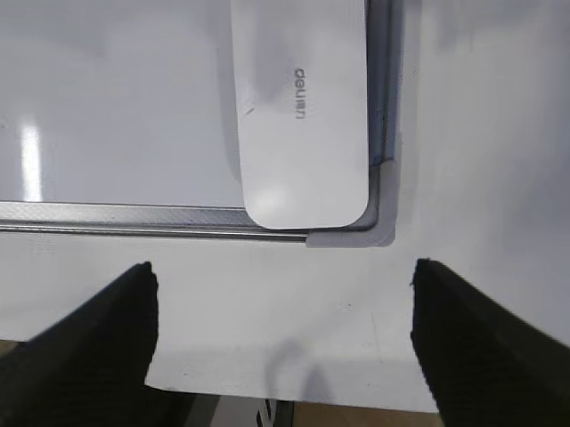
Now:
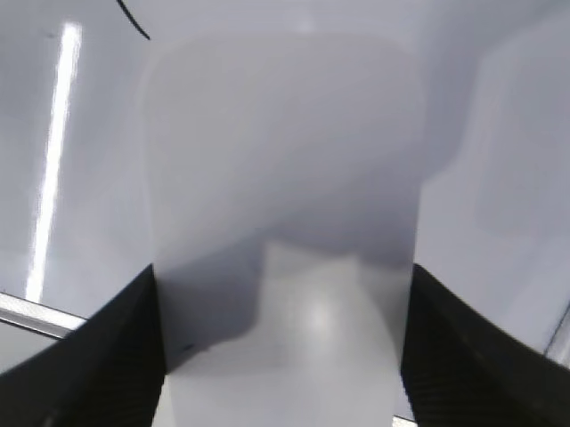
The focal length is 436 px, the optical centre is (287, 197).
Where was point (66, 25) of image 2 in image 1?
out of view
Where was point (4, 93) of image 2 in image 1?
out of view
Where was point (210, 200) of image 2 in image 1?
out of view
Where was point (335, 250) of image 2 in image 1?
out of view
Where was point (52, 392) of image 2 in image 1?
on the gripper
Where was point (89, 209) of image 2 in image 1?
out of view
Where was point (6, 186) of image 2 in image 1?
out of view
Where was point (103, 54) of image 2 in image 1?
out of view
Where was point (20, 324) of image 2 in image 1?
out of view
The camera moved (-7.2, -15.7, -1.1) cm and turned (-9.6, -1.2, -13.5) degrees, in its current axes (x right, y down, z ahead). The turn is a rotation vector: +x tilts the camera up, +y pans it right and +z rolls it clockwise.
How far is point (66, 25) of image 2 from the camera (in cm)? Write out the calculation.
Match in image 1: out of view, so can't triangulate
Depth ~ 21.3 cm
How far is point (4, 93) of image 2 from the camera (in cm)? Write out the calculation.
Match in image 1: out of view, so can't triangulate
Depth ~ 22.6 cm
